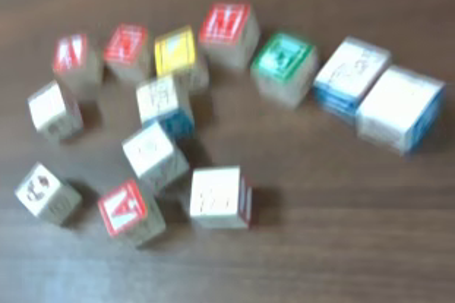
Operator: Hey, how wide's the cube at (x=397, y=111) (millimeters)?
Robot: 37
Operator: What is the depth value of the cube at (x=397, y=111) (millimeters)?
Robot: 254
